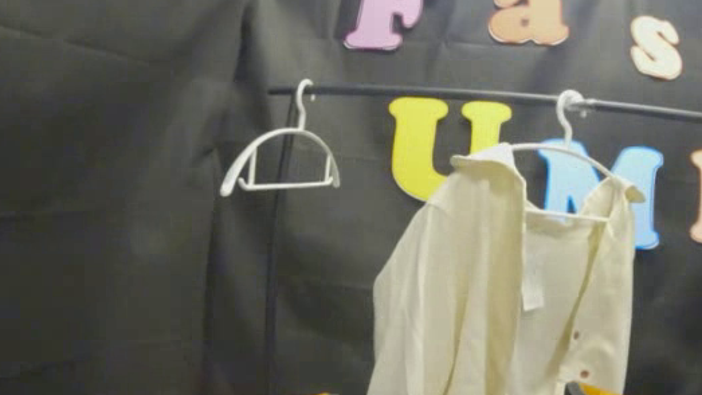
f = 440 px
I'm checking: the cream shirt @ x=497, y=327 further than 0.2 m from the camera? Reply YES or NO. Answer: YES.
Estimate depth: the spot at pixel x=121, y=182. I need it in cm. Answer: 98.5 cm.
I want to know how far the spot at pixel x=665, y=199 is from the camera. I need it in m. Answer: 0.985 m.
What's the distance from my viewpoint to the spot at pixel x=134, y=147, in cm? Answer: 101.7 cm.
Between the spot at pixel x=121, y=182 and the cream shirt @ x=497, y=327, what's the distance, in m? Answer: 0.937 m.
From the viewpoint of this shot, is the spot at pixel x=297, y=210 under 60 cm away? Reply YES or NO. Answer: NO.
